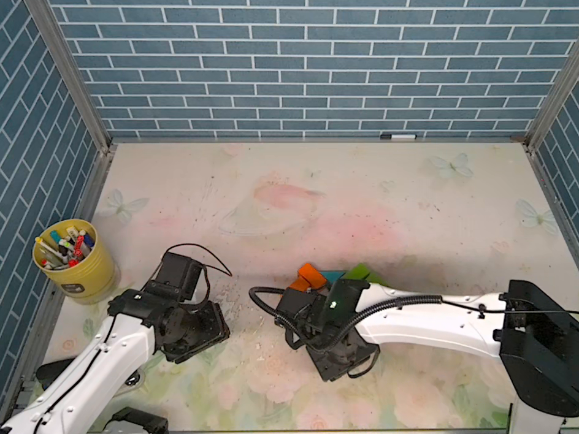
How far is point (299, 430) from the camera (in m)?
0.794
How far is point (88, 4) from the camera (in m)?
0.968
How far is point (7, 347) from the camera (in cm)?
87.1
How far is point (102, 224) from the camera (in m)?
1.062
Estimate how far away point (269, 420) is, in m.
0.798
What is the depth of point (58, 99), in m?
1.066
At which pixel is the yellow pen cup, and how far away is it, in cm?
(71, 254), 90.0 cm
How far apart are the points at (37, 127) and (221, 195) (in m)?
0.427
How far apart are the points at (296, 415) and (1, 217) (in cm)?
65.8
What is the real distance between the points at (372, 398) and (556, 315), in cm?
44.1
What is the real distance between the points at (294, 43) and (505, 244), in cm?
66.8
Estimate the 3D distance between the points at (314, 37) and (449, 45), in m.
0.315
